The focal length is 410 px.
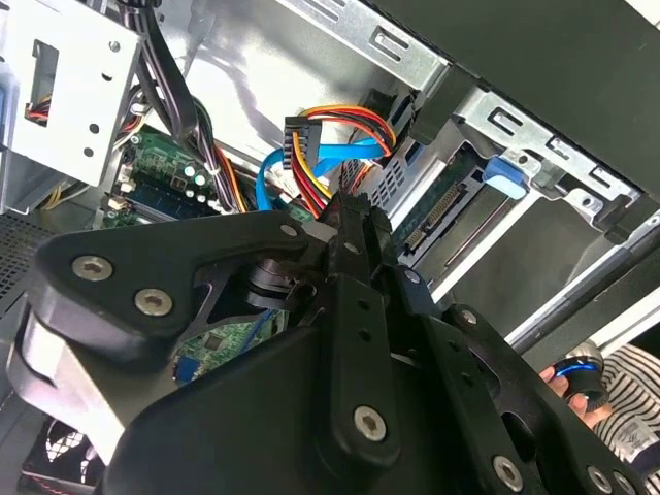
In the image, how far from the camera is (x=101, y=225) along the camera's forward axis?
33.5cm

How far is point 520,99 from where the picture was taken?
0.128 metres

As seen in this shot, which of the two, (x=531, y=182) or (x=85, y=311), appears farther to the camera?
(x=531, y=182)

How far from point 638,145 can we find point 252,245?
0.437 feet

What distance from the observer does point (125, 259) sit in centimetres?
7.9

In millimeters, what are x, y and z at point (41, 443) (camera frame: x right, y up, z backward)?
(-226, -158, -318)

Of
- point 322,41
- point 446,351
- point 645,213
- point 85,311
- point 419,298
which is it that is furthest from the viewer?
point 322,41

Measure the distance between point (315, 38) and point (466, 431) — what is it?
0.268m

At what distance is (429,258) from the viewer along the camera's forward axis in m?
0.191

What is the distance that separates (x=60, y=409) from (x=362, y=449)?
0.187ft

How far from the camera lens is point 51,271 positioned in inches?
2.69

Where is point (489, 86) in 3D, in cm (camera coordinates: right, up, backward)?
(5.1, 5.0, -12.8)

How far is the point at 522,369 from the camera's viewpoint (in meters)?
0.109

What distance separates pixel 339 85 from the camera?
0.291 m

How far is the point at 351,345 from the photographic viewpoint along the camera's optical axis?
7.9cm

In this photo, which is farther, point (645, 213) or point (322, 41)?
point (322, 41)

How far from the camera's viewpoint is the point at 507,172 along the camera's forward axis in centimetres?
15.7

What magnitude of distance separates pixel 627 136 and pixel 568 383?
38.3 cm

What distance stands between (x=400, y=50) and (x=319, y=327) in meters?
0.087

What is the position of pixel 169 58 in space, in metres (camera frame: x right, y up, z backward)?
(-0.065, 0.076, -0.166)

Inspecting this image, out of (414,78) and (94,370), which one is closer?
(94,370)

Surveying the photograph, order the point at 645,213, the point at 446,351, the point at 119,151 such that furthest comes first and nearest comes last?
the point at 119,151, the point at 645,213, the point at 446,351

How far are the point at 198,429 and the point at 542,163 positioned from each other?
154 mm
